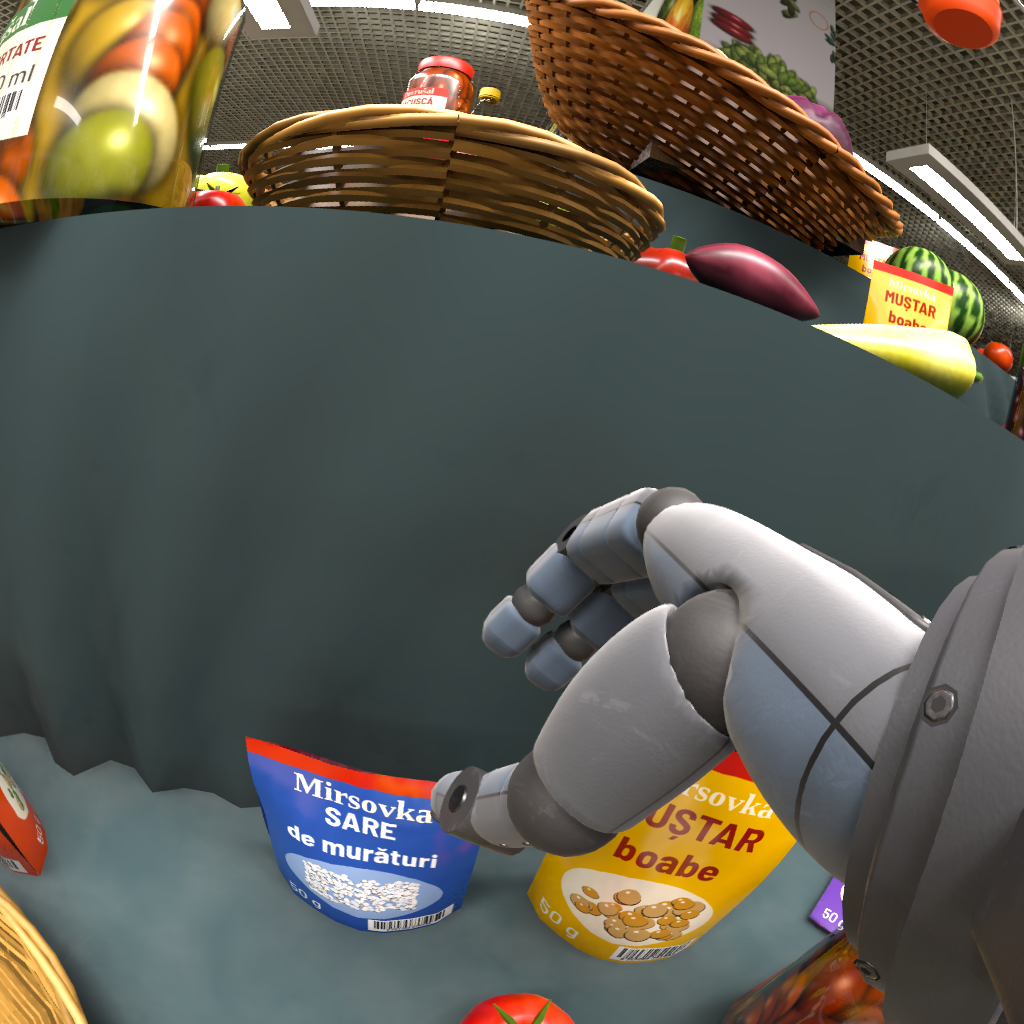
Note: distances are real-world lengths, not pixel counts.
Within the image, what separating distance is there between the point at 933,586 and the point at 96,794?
1.657ft

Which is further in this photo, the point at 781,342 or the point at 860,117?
the point at 860,117

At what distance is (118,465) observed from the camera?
151mm

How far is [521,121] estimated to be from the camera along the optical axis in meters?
3.995

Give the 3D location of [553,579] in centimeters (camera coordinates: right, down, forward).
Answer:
(1.2, 2.0, 15.1)

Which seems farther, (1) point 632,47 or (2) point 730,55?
(2) point 730,55

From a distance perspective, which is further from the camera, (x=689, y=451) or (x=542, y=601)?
(x=689, y=451)

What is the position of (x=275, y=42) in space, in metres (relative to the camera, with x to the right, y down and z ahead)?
(-1.837, -3.646, 2.420)

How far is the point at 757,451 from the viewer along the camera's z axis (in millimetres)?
187

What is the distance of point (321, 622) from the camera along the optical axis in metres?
0.183

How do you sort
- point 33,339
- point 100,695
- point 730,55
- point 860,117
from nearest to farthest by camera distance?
point 33,339 < point 100,695 < point 730,55 < point 860,117

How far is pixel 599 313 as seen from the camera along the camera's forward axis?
0.161m

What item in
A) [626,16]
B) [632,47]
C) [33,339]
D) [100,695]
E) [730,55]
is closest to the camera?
[33,339]

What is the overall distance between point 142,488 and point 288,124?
0.148 metres

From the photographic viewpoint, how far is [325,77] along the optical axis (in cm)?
316.7

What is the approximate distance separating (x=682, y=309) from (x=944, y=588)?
26.4 centimetres

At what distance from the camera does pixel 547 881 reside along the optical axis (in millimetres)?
187

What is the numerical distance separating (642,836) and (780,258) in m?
0.503

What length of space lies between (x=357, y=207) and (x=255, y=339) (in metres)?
0.065

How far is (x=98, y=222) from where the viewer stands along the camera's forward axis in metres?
0.120

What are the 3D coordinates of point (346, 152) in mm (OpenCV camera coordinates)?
(-59, -128, 143)

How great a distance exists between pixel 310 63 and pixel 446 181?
485.3cm

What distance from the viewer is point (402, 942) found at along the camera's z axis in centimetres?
16.5
